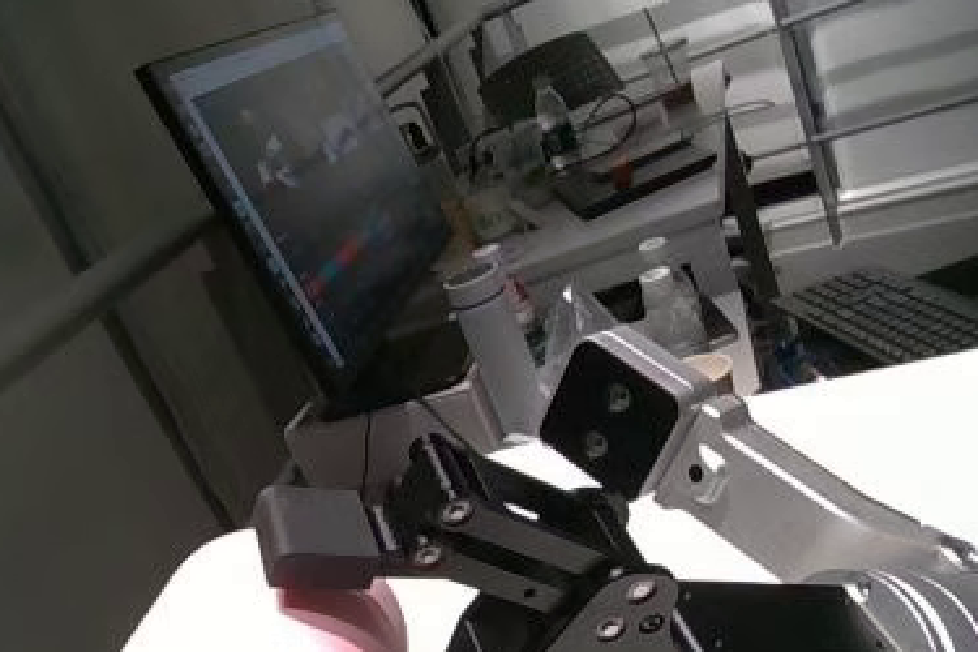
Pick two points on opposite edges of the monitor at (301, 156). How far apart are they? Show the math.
Real size ≈ 35.7 cm
Endpoints: (233, 40), (395, 315)
Size in the image = √((395 - 233)² + (315 - 40)²) = 319 px
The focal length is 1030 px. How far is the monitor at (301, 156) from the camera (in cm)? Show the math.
Distance from the camera = focal length × real size / size in the image = 1030 × 35.7 / 319 = 115.3 cm
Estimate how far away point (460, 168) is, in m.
2.337
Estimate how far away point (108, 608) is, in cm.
124.7
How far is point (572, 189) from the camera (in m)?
1.700
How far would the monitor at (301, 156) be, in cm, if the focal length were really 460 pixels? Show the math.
Distance from the camera = focal length × real size / size in the image = 460 × 35.7 / 319 = 51.5 cm
